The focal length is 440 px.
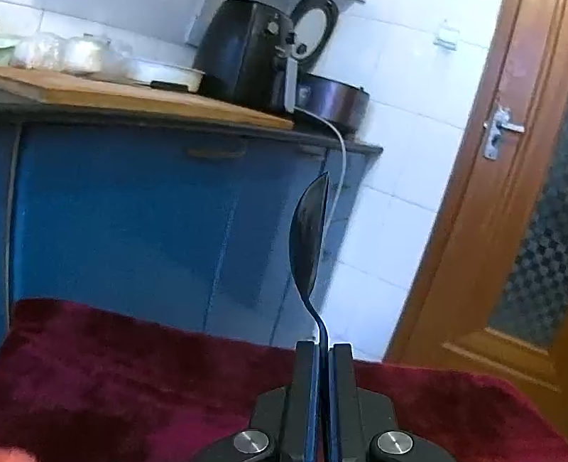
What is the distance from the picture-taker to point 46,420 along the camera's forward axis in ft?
0.866

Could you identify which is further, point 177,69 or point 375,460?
point 177,69

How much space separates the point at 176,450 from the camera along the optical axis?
0.283 m

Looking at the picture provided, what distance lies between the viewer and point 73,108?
43.8cm

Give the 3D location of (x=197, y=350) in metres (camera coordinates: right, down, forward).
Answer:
(-0.086, 0.115, 0.413)

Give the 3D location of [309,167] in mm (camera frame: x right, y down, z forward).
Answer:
(64, -160, 1095)

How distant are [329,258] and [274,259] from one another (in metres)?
0.455

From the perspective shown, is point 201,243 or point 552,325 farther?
point 552,325

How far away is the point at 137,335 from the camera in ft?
1.332

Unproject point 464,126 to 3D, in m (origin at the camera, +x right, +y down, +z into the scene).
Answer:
(0.588, -0.347, 1.328)

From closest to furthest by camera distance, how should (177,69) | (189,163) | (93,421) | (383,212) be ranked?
(93,421) → (189,163) → (177,69) → (383,212)

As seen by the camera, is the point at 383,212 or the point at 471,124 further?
the point at 383,212

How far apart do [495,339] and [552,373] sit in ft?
0.844

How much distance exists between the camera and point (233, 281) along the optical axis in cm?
97.3

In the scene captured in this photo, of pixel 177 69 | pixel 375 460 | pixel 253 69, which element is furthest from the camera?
pixel 253 69

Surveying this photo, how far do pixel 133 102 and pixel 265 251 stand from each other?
592mm

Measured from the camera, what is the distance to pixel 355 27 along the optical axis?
144.9 centimetres

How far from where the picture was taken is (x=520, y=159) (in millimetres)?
1236

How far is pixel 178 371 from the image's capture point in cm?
37.2

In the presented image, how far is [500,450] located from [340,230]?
1.167 m

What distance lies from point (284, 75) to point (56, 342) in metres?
0.879

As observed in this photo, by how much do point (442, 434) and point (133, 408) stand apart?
0.921 ft

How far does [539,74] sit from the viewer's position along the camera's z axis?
3.824 ft
